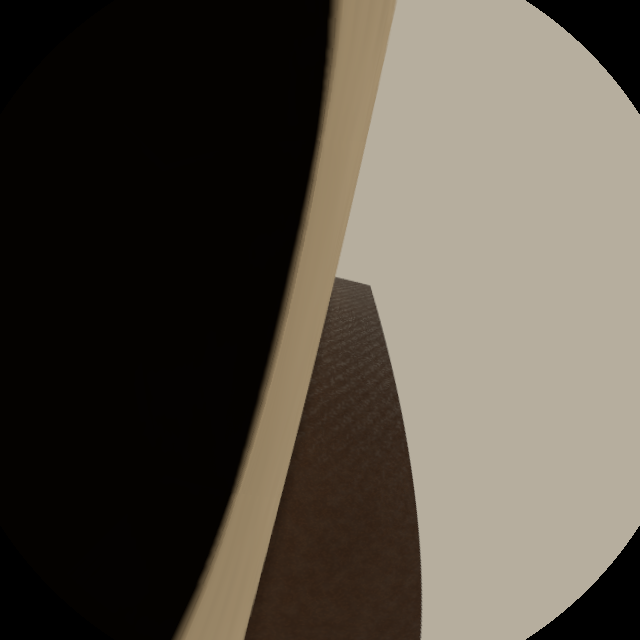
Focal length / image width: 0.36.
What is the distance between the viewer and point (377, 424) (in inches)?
38.25

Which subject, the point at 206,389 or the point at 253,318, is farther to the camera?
the point at 253,318

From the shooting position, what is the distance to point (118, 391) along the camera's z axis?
9.0 cm

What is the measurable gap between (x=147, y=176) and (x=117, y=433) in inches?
5.69

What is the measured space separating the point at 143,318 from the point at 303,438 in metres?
0.876

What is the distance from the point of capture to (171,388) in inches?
5.80

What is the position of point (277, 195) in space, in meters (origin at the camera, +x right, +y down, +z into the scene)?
(-0.059, -0.173, 0.282)

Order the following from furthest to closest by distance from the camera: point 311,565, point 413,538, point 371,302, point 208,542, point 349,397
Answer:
point 371,302 → point 349,397 → point 413,538 → point 311,565 → point 208,542

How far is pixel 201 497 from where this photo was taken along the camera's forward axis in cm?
21.2

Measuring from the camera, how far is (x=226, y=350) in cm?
25.1

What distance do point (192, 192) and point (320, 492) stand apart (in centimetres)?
85.8

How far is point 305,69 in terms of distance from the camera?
17.9 cm

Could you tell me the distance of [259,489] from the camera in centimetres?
2.7

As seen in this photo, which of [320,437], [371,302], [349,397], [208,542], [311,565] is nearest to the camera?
[208,542]

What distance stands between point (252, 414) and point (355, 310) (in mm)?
1800

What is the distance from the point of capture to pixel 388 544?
46.5cm

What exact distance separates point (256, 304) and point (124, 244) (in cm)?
25.0

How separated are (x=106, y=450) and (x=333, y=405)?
40.86 inches

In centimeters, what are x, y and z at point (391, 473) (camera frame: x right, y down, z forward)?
(28.4, 60.9, 73.7)

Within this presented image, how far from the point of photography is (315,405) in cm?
101.9

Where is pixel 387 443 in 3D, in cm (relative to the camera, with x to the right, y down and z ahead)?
(29.6, 54.2, 87.6)

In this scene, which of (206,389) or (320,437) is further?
(320,437)

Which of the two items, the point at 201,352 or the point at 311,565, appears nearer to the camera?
the point at 201,352
